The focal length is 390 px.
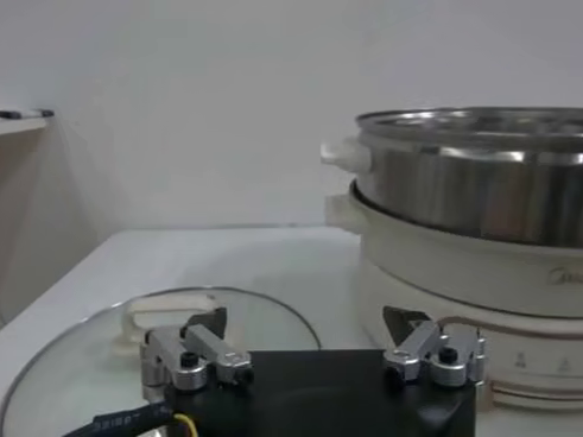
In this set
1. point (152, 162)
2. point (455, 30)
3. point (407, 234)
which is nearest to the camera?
point (407, 234)

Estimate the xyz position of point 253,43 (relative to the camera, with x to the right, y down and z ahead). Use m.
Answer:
(-0.062, -0.284, 0.632)

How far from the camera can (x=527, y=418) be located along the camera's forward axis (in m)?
0.31

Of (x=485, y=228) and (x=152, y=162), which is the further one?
(x=152, y=162)

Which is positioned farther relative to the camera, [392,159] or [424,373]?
[392,159]

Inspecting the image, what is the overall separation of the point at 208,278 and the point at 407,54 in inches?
18.63

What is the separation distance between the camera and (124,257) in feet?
2.02

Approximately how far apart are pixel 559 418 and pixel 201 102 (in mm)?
624

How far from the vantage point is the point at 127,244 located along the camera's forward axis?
66.9 centimetres

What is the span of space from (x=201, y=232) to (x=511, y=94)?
58.3 cm

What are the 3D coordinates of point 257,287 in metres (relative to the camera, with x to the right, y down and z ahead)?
(-0.046, 0.092, 0.517)

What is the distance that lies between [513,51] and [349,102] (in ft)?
0.89

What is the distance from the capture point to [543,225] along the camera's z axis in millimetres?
255

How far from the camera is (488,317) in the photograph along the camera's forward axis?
289mm

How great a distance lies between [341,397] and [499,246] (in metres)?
0.18

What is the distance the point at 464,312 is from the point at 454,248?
5.2 cm

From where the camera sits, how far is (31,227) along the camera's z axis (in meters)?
0.75

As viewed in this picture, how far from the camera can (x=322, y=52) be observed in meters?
0.64

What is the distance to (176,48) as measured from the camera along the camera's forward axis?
636 mm

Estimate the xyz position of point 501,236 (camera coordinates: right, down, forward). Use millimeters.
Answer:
(143, 13, 267)

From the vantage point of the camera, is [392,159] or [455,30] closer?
[392,159]

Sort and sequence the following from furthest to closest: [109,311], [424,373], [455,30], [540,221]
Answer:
[455,30]
[109,311]
[540,221]
[424,373]

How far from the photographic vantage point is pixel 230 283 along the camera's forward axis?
529 mm
